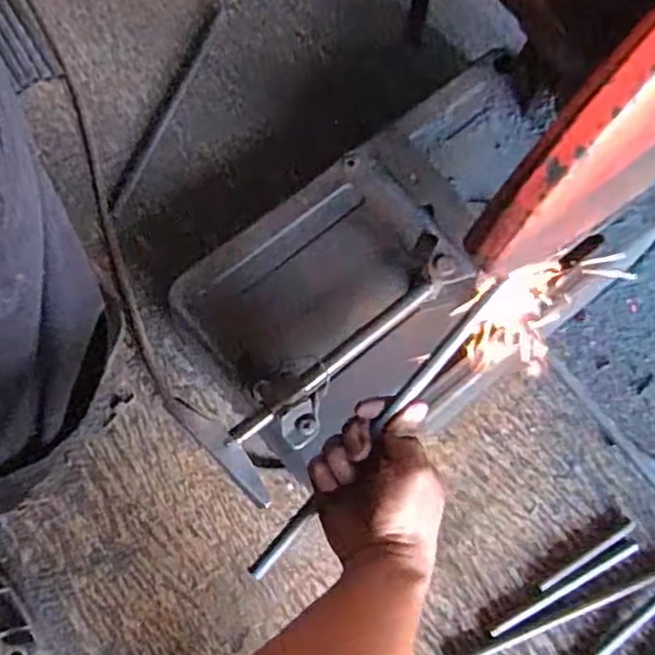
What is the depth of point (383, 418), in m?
0.478
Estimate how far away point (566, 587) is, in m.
0.655
